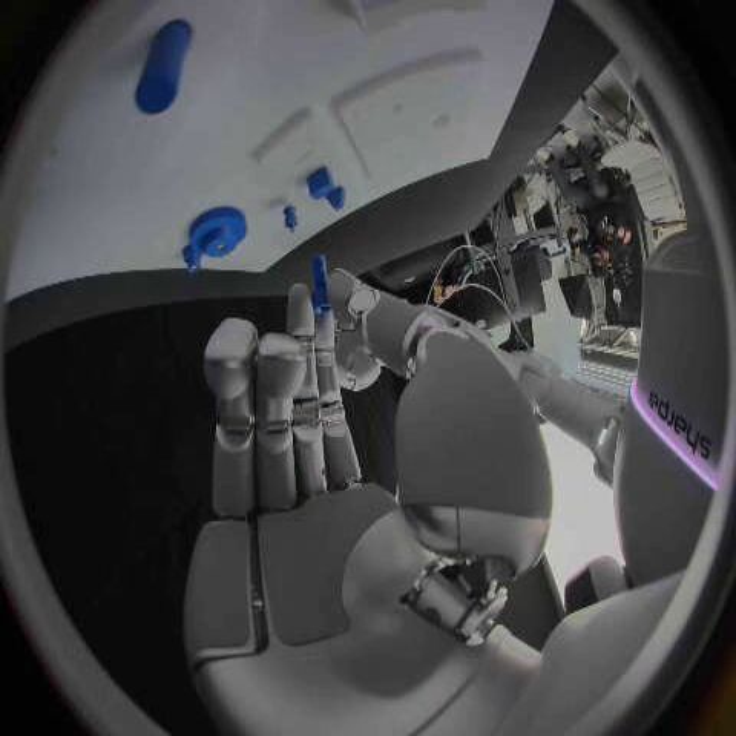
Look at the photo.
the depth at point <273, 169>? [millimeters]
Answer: Looks like 134 millimetres.
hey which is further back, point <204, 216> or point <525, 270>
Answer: Point <525, 270> is the more distant one.
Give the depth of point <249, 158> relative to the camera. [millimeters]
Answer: About 112 millimetres from the camera.
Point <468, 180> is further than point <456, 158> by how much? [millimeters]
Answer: 62 millimetres more distance.
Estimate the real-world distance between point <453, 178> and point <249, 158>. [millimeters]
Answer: The distance is about 278 millimetres.
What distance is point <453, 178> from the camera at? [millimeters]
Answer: Roughly 244 millimetres from the viewpoint.
